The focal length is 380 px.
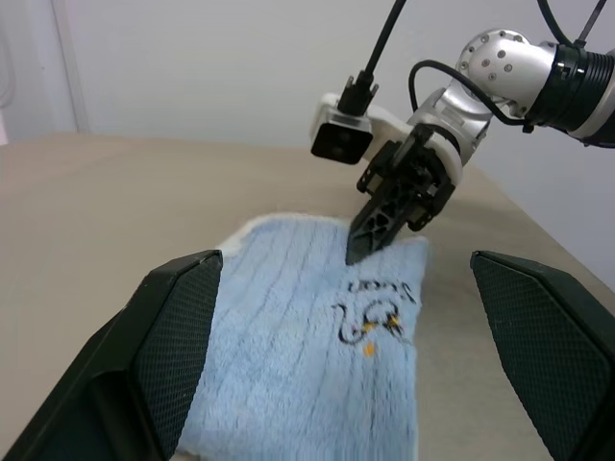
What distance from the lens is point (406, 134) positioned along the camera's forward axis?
0.28 meters

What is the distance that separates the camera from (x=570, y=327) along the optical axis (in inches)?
2.57

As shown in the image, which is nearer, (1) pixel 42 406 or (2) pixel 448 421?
(1) pixel 42 406

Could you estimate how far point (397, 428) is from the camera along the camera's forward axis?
17.2 centimetres

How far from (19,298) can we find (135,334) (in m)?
0.25

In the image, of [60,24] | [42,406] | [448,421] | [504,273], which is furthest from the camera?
[60,24]

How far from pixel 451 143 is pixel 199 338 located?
24.7 cm

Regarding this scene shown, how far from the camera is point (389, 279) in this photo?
0.28 metres

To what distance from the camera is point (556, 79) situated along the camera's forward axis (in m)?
0.27

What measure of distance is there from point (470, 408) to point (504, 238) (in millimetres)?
242

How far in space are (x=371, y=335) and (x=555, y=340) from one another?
6.17 inches

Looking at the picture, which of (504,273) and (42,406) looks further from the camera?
(504,273)

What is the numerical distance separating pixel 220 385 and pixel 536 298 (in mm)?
151

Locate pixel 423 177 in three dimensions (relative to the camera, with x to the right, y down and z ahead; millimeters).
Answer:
(81, -39, 267)

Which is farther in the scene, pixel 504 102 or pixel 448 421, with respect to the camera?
pixel 504 102

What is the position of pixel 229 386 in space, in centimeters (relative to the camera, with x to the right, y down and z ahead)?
(-3.8, 7.5, 18.3)

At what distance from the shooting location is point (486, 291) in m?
0.10

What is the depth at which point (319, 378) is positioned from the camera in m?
0.19

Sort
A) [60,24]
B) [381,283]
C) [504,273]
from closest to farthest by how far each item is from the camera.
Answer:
[504,273] → [381,283] → [60,24]

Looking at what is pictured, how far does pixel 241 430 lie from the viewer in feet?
0.54

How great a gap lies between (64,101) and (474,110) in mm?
802

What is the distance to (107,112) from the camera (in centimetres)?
76.1

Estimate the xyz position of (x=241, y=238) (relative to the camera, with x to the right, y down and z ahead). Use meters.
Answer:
(-0.057, 0.006, 0.329)
